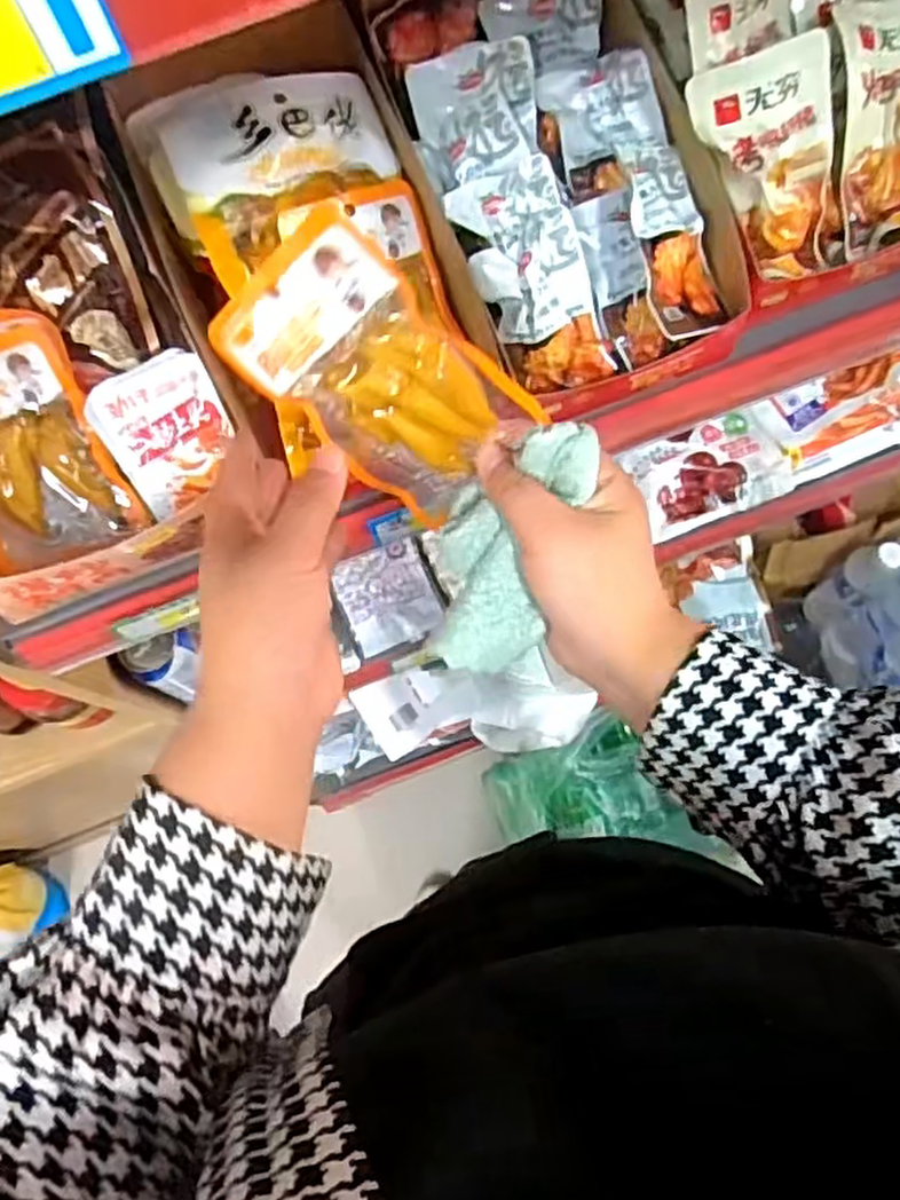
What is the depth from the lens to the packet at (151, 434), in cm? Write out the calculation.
Edges: (117, 374), (193, 501)
True size across the view ≈ 8.9 cm
Size in the image = √((193 − 117)² + (501 − 374)²) = 148 px
Focal length ≈ 830 px
Depth = focal length × true size ÷ size in the image = 830 × 8.9 ÷ 148 = 49.9 cm
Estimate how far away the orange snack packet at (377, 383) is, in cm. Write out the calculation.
Edges: (261, 265), (471, 475)
True size across the view ≈ 13.7 cm
Size in the image = √((471 − 261)² + (475 − 265)²) = 297 px
Depth = focal length × true size ÷ size in the image = 830 × 13.7 ÷ 297 = 38.3 cm
